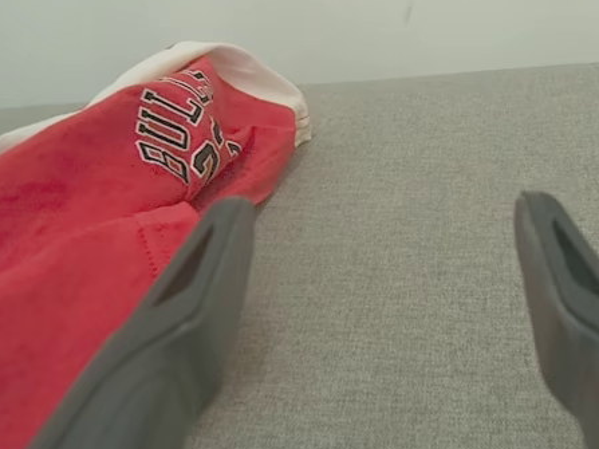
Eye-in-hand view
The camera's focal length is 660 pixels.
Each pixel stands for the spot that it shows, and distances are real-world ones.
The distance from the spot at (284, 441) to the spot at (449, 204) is 13.1 cm.
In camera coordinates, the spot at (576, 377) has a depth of 8.0 cm.
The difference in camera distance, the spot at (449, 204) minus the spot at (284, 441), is 7.6 cm.
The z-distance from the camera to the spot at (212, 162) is 29.9 cm.
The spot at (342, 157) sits 35.1 cm from the camera.
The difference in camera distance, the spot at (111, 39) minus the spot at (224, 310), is 60.2 cm.
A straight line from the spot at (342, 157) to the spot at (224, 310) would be 26.2 cm long.
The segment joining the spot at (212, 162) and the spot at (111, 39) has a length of 45.6 cm.
